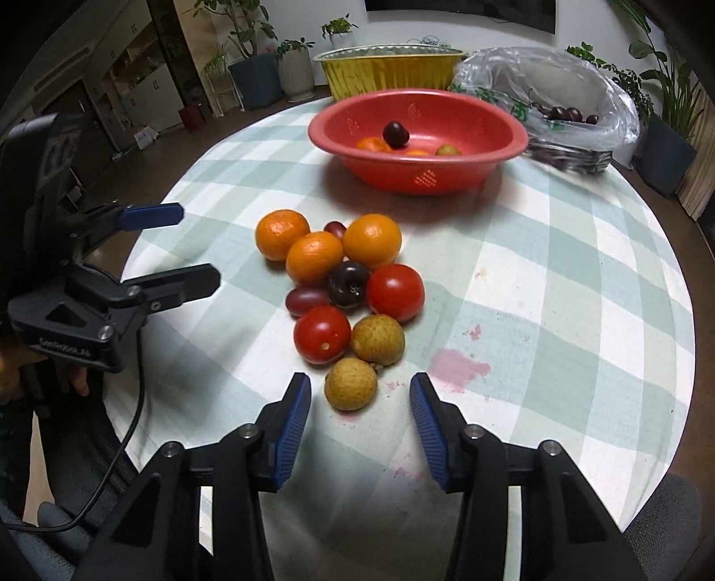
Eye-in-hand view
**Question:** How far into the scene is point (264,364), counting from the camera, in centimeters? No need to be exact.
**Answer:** Somewhere near 16 cm.

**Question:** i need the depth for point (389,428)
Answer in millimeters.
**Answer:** It's about 130 mm away.

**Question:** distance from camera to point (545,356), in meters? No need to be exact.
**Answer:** I'd estimate 0.14 m.

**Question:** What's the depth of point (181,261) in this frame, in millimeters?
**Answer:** Approximately 219 mm.

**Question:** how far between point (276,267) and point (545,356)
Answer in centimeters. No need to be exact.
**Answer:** Somewhere around 19 cm.

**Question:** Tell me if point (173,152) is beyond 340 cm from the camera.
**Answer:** no

